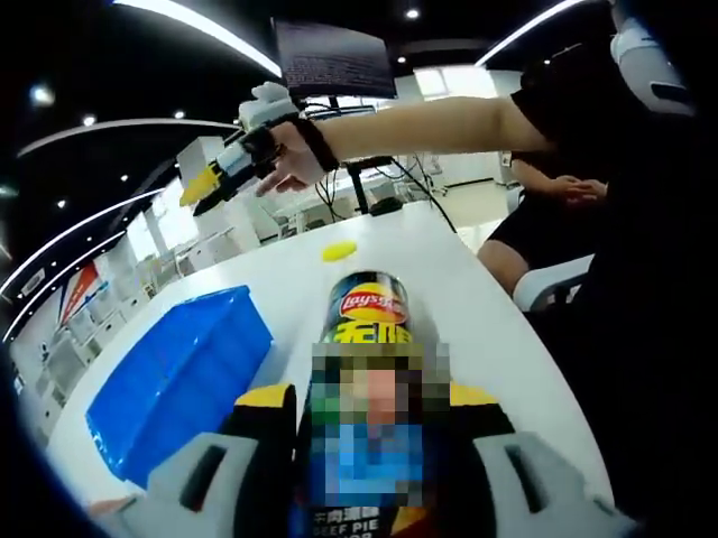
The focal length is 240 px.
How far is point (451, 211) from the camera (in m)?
3.006
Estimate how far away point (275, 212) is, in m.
2.141
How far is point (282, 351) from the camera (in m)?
0.230
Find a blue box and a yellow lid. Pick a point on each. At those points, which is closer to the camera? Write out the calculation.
Blue box: at (177, 381), depth ≈ 11.4 cm
Yellow lid: at (338, 251), depth ≈ 45.0 cm
Comparison: 11.4 < 45.0
Closer to the camera: blue box
